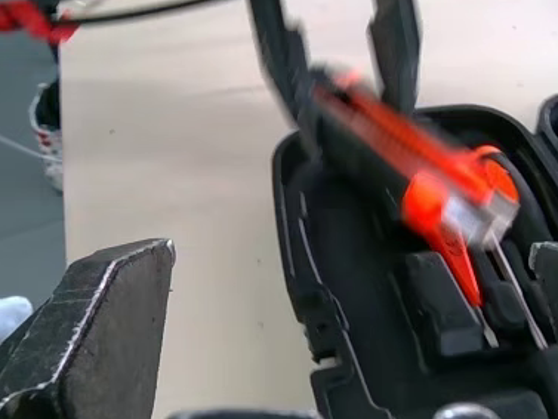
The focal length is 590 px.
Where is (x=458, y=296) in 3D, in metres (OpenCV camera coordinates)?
(0.074, 0.036, 0.237)

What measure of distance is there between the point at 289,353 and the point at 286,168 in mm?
95

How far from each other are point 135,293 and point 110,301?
11 millimetres

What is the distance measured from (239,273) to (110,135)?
0.13 m

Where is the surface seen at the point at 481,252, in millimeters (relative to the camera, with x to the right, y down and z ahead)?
(90, 19, 256)

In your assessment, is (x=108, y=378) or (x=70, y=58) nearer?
(x=108, y=378)

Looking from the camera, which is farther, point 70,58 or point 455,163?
point 70,58

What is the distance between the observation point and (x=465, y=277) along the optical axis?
245 mm

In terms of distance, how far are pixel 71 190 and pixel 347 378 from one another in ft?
0.63

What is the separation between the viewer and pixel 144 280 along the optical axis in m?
0.09

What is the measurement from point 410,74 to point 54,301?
226mm

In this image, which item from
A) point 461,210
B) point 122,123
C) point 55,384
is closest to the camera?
point 55,384

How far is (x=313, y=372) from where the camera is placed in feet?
0.73

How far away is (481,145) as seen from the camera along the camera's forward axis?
0.998 ft

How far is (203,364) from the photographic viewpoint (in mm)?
247

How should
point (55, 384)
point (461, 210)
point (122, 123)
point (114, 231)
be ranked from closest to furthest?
point (55, 384)
point (461, 210)
point (114, 231)
point (122, 123)

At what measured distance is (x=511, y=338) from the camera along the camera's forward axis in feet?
0.75

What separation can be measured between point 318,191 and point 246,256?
4.7 centimetres

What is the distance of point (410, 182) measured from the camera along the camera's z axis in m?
0.24

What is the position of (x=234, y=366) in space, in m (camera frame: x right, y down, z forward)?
(-0.018, 0.066, 0.245)

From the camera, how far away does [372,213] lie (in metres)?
0.28

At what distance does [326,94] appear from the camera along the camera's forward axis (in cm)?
26.8
